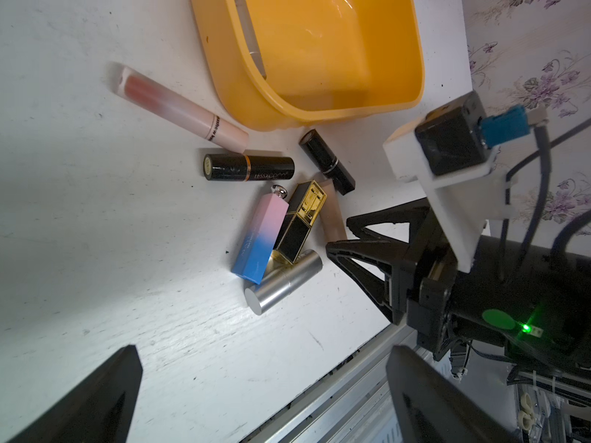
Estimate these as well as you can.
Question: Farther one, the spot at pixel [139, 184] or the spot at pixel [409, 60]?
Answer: The spot at pixel [409, 60]

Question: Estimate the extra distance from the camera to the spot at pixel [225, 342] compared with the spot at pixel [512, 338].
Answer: About 3.2 cm

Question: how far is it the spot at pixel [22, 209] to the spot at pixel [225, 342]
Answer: About 15.1 cm

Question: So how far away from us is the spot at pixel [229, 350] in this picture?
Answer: About 19.6 cm

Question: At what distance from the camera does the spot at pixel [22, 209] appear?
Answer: About 12.0 cm

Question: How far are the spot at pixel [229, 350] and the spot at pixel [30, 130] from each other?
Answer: About 18.7 cm

